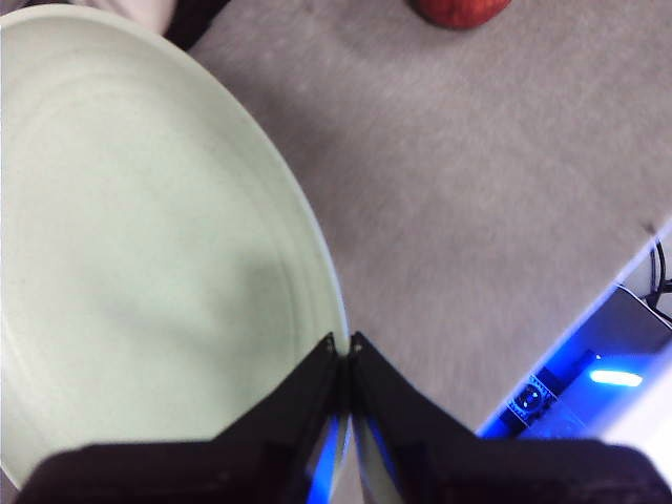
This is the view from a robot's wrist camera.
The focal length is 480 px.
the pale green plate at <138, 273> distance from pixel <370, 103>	7.8 inches
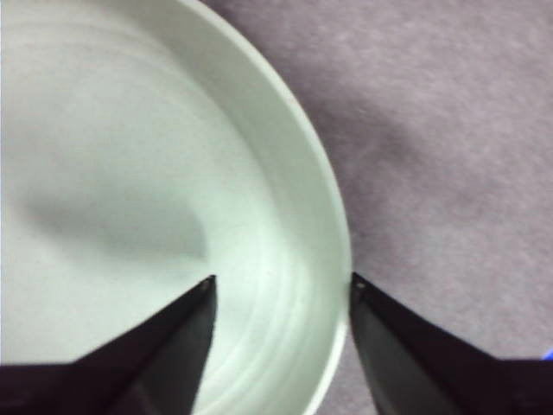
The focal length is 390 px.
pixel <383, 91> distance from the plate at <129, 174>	3.9 inches
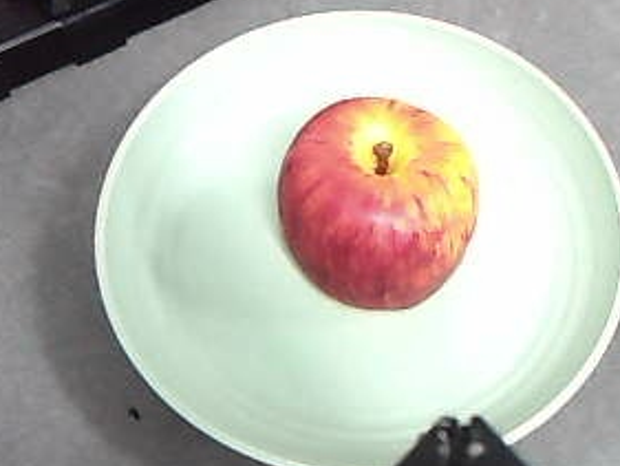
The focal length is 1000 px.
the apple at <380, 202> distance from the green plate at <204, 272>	3.6 inches
